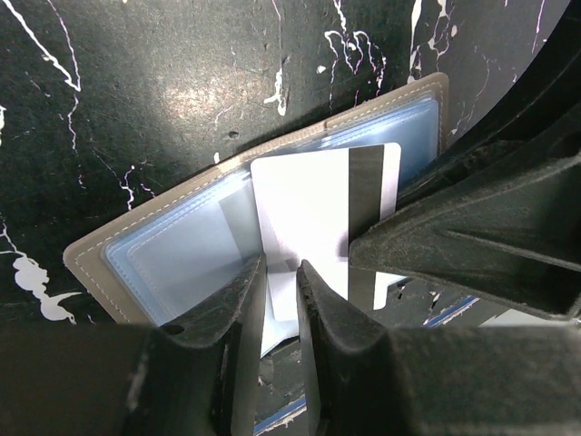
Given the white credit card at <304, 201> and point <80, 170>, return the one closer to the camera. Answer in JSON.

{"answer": "point <80, 170>"}

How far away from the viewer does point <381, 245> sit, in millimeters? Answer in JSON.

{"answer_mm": 135}

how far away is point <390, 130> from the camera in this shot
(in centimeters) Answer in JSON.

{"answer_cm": 14.7}

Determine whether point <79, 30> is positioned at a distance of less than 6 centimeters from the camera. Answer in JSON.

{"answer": false}

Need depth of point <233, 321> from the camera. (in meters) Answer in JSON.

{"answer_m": 0.081}

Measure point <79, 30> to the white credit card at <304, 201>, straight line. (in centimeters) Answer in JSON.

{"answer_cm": 8.6}

